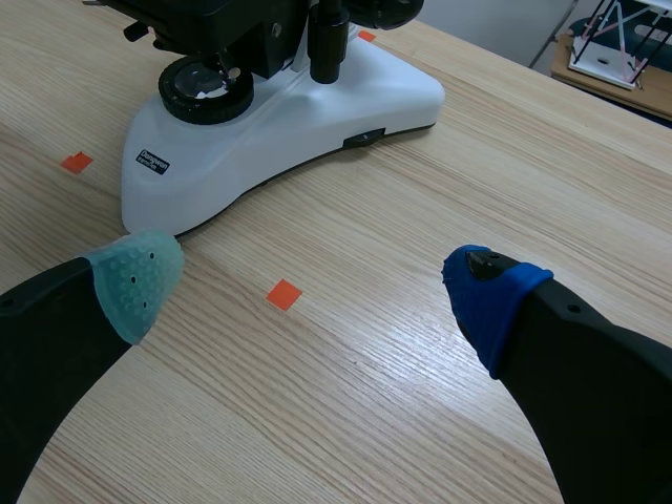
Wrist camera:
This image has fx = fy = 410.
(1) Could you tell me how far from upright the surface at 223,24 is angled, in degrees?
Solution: 1 deg
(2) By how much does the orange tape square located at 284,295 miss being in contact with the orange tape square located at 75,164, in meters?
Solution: 0.195 m
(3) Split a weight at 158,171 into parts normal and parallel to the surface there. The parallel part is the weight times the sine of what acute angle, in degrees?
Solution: 20 deg
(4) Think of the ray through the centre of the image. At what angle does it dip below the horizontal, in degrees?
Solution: 60 deg
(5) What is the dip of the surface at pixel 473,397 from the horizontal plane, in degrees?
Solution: 0 deg
